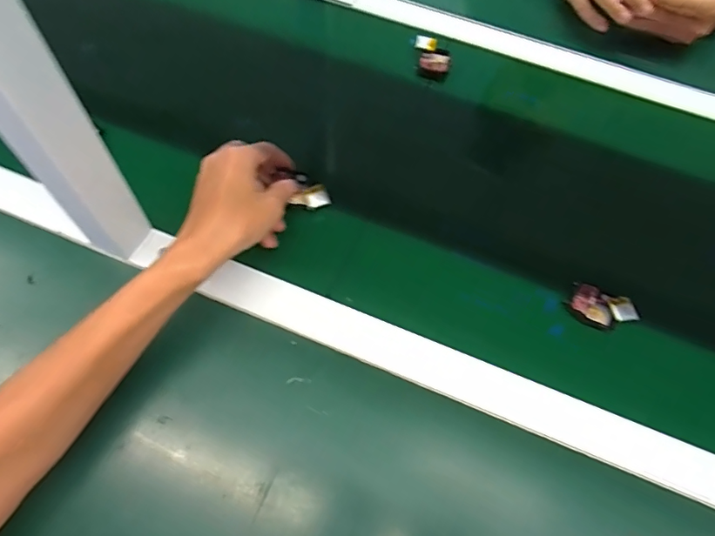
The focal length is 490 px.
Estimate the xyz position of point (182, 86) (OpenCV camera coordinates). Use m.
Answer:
(-0.271, -0.281, 0.756)

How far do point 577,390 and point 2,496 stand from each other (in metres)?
0.44

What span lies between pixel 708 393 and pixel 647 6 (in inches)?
17.61

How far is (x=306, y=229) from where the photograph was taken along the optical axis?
479 mm

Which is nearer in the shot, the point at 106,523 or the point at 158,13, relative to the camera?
the point at 106,523

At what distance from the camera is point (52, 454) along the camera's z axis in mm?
337

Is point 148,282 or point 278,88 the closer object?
point 148,282

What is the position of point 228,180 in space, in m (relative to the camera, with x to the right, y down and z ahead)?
(-0.104, -0.071, 0.395)

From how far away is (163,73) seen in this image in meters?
0.74

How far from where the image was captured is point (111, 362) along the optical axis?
351 mm

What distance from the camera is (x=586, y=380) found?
0.43 m

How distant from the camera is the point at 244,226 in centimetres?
39.4

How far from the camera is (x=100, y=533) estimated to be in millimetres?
357

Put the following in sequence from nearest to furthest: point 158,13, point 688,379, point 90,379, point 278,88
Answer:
point 90,379, point 688,379, point 158,13, point 278,88

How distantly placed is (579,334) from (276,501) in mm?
296

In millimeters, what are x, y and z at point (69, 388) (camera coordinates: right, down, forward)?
(-196, 82, 332)

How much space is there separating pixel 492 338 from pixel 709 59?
0.58 m

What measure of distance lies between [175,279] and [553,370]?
1.087 ft

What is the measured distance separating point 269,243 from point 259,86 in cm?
43.5

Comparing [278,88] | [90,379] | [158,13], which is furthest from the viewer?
[278,88]

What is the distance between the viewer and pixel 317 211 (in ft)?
1.61

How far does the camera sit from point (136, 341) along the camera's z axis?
0.36 meters

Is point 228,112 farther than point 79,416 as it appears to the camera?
Yes
